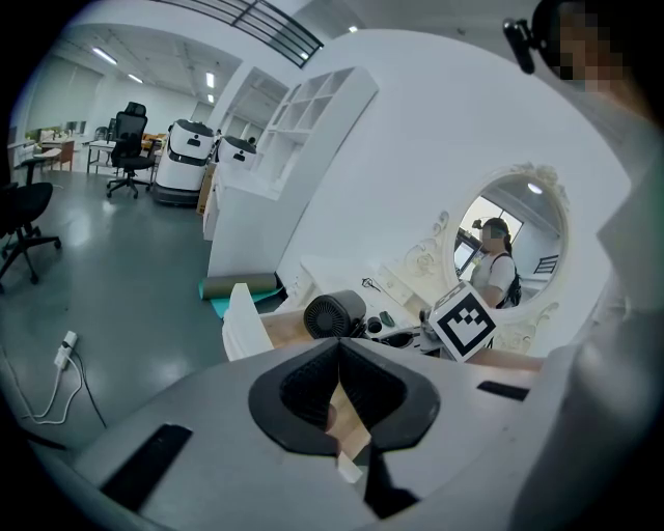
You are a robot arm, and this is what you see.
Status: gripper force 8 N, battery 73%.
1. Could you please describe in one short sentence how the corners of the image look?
The corners are darkened to black, as is typical of a wide fisheye lens.
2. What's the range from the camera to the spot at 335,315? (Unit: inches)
Around 7.9 in.
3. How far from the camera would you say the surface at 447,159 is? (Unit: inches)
Around 21.5 in.
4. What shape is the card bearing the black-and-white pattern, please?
Square, tilted at an angle
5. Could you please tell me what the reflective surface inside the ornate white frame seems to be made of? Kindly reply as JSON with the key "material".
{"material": "glass"}
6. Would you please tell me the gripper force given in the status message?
The gripper force is 8 N.
